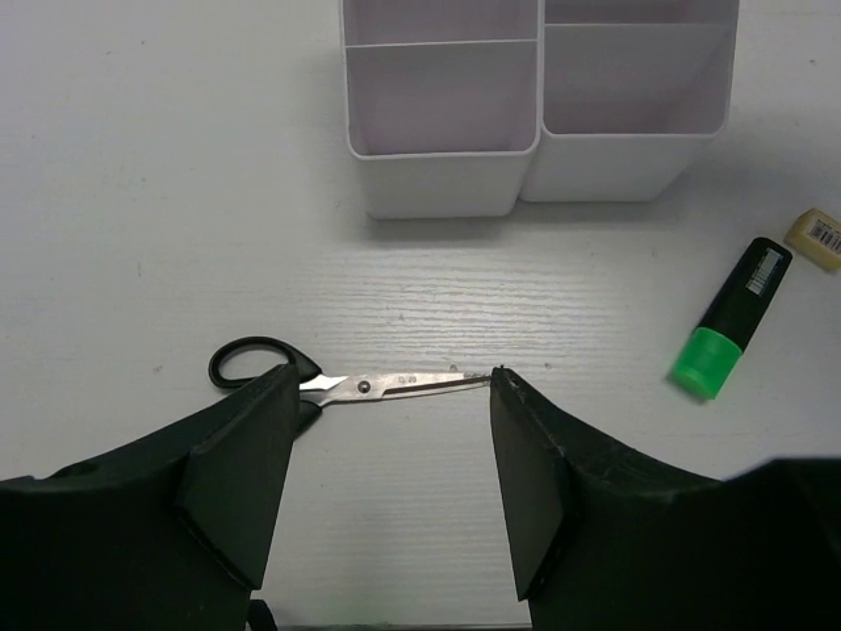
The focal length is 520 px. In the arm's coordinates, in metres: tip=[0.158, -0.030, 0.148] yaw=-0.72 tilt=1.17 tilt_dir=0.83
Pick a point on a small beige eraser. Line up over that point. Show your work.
Small beige eraser: at (816, 233)
Going straight down, the gripper lands at: (394, 423)
Offset right in the image ≈ 0.249 m
Offset up in the image ≈ 0.108 m
Image right, in the arm's axes = (cos(yaw), sin(yaw)) = (cos(-0.72), sin(-0.72)) = (0.752, -0.659)
Image up, in the arm's axes = (-sin(yaw), cos(yaw)) = (0.659, 0.752)
Move = offset right · image right + offset up · image up = 0.249 · (0.752, -0.659) + 0.108 · (0.659, 0.752) = (0.258, -0.083) m
Goal = tip + move = (0.158, -0.030) + (0.258, -0.083) = (0.416, -0.113) m
Distance to move = √(0.258² + (-0.083)²) = 0.271 m
Lined up before moving (within 0.02 m)? 0.271 ≥ 0.02, so no
